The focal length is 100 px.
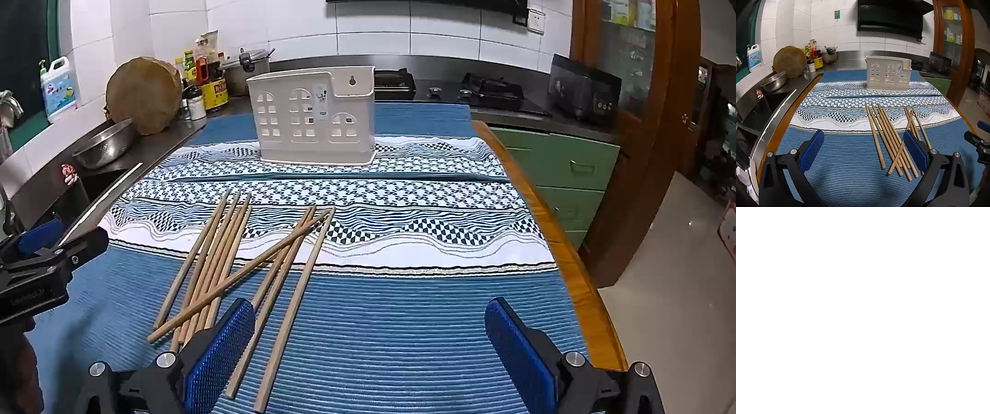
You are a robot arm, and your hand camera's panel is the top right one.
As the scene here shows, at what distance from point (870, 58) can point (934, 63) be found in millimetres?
1099

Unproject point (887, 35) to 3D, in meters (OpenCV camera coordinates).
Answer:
(0.307, -0.890, 1.036)

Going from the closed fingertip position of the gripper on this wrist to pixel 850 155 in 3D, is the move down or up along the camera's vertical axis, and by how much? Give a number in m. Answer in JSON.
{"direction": "down", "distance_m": 0.082}

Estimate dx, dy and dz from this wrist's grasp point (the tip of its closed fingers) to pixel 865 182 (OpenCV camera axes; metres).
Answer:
(0.003, 0.118, 0.014)

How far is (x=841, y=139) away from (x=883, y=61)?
30.8 centimetres

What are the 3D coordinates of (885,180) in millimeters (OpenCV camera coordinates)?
(43, 152, 145)

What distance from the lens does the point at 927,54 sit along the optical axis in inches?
46.28

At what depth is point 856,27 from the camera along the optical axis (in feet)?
3.137

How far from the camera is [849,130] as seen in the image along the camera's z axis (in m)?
0.254

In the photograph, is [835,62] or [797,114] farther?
[835,62]

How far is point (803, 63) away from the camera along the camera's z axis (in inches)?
25.61

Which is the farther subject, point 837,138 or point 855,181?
point 837,138

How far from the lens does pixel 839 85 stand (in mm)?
472

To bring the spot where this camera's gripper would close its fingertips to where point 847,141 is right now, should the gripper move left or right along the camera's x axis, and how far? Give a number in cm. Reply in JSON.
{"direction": "left", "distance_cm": 3.9}

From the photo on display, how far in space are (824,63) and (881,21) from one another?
0.849m

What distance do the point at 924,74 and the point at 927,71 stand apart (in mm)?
125

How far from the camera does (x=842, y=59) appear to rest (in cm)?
116.9

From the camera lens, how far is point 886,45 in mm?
1126

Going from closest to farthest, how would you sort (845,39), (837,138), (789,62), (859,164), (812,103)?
(859,164), (837,138), (812,103), (789,62), (845,39)

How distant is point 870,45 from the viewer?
3.663 ft

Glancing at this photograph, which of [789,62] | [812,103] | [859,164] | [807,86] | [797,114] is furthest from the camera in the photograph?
[789,62]

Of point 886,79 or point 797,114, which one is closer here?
point 797,114

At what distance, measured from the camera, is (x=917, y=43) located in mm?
1084

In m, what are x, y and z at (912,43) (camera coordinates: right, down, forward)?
(0.705, -0.855, 1.095)

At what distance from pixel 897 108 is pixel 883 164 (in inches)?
8.14

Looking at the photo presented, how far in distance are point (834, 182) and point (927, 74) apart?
1107 mm

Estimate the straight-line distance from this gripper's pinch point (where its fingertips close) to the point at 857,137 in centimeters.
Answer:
11.9
